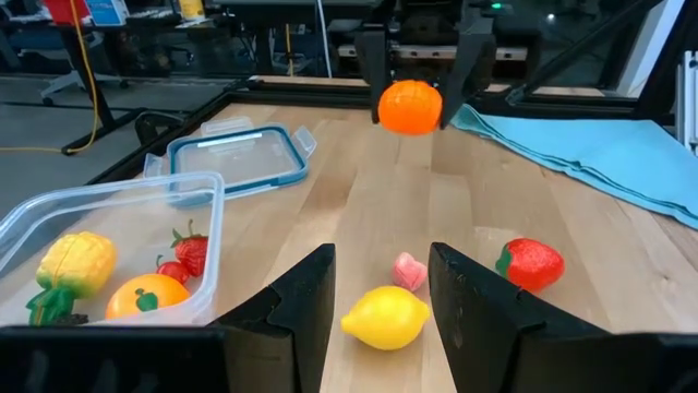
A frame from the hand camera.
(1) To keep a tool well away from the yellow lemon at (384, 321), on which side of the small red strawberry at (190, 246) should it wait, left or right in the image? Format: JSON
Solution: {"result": "left"}
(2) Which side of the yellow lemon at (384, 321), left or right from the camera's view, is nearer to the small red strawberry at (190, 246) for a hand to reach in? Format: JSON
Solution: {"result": "left"}
